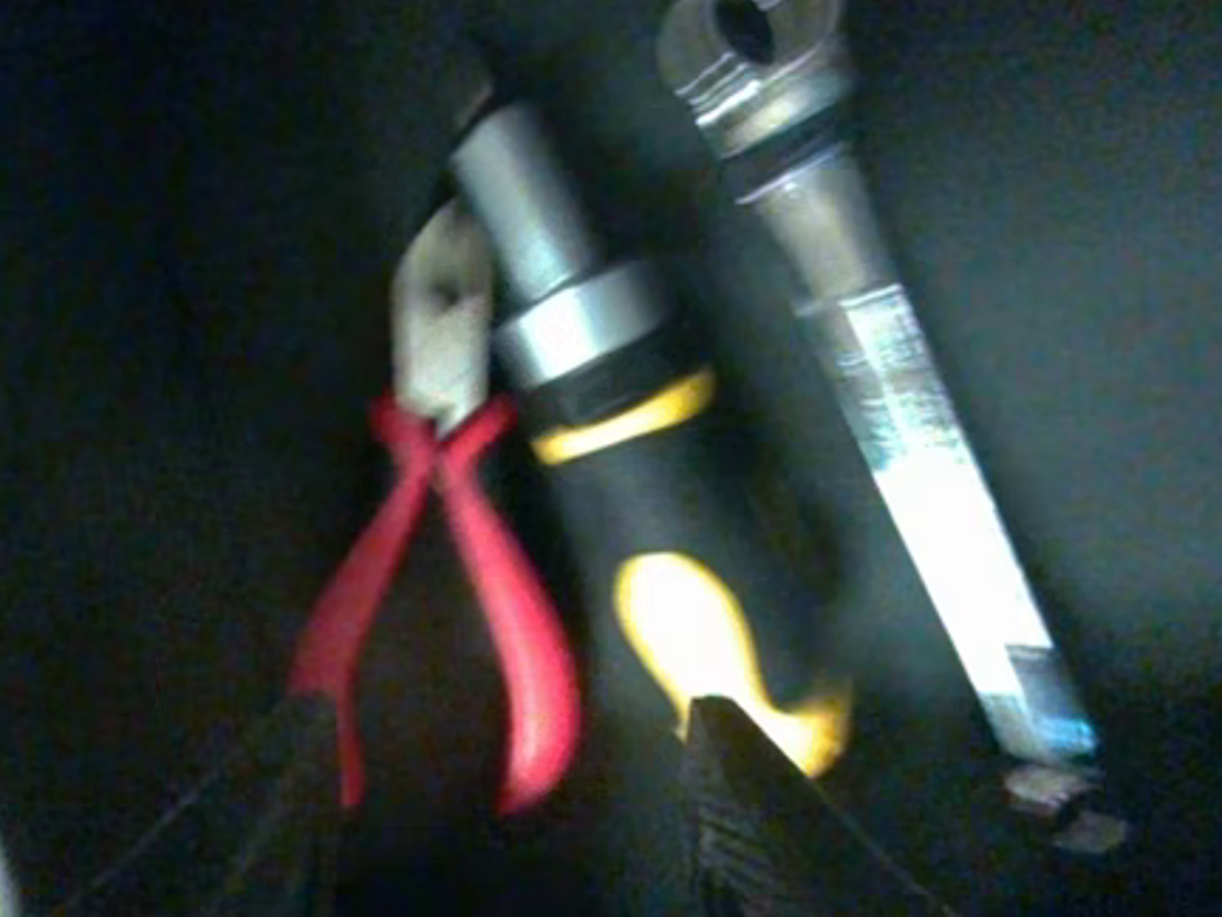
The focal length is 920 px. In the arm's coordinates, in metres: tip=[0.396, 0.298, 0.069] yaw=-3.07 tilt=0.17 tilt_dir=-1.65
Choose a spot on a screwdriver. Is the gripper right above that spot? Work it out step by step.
Screwdriver: at (717, 607)
Where the gripper would land: (501, 533)
Gap right in the image ≈ 0.031 m
Gap up in the image ≈ -0.004 m
Image right, in the arm's axes = (cos(yaw), sin(yaw)) = (cos(-3.07), sin(-3.07)) = (-0.997, -0.072)
Image up, in the arm's axes = (-sin(yaw), cos(yaw)) = (0.072, -0.997)
Move = gap right × image right + gap up × image up = 0.031 × (-0.997, -0.072) + (-0.004) × (0.072, -0.997) = (-0.031, 0.002) m
New position = tip + move = (0.396, 0.298) + (-0.031, 0.002) = (0.365, 0.300) m
Distance to move = √((-0.031)² + 0.002²) = 0.031 m
Lined up (within 0.02 m)? 0.031 ≥ 0.02, so no
